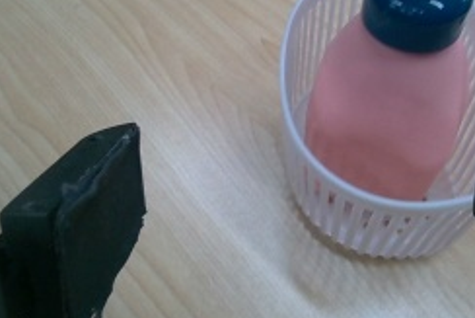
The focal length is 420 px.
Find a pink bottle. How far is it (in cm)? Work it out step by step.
Pixel: (388, 98)
Edges: (339, 32), (468, 69)
Size in the image = √((468 − 339)² + (69 − 32)²) = 134 px
True size ≈ 5.3 cm
Distance = focal length × true size / size in the image = 420 × 5.3 / 134 = 16.6 cm
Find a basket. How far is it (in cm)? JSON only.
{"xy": [386, 227], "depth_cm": 17.2}
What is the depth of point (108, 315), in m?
0.215
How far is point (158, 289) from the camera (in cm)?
22.0
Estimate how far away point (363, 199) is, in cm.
14.6
